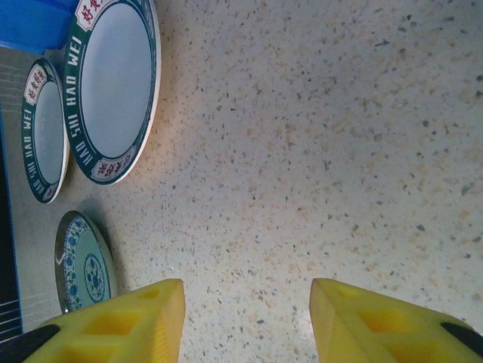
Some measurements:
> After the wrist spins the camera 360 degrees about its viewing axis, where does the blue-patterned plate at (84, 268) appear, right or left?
Left.
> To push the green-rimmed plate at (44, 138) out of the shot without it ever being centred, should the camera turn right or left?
Right.
